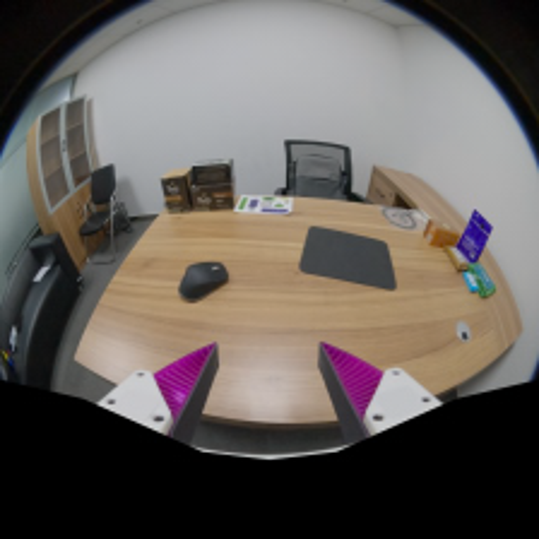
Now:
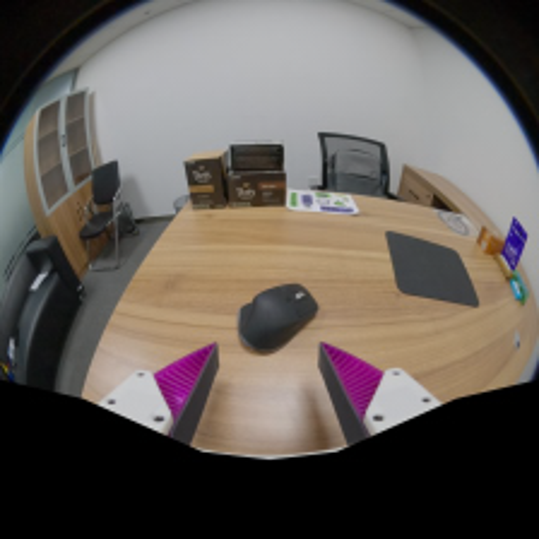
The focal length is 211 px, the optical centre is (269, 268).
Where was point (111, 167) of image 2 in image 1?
[108, 169]
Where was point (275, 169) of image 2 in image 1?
[225, 182]
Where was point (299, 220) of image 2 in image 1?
[240, 220]
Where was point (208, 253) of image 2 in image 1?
[172, 245]
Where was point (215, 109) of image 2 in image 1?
[200, 118]
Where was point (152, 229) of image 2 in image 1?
[142, 227]
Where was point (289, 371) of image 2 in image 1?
[203, 313]
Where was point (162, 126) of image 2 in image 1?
[153, 133]
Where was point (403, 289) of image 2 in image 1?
[303, 269]
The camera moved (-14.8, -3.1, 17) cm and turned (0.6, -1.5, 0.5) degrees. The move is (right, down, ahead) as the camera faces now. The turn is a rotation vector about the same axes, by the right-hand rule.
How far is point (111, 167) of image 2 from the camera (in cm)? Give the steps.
Match in image 1: (108, 169)
Lens distortion: too large to triangulate
Estimated depth ≈ 123.3 cm
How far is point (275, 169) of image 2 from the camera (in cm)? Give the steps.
Match in image 1: (225, 182)
Lens distortion: too large to triangulate
Estimated depth ≈ 48.3 cm
